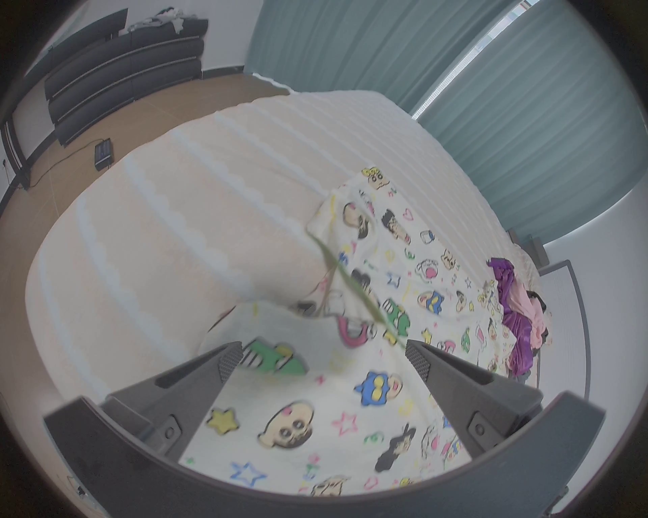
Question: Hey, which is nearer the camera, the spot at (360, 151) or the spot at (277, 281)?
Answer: The spot at (277, 281)

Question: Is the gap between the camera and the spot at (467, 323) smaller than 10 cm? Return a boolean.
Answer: False

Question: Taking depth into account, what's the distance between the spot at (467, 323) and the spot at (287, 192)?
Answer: Around 36.1 cm

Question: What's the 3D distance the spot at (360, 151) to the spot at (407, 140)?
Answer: Around 35.1 cm

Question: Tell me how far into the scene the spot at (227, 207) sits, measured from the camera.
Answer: Around 15.9 cm

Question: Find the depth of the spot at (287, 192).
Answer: Around 19.7 cm

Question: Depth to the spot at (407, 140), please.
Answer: Around 50.0 cm

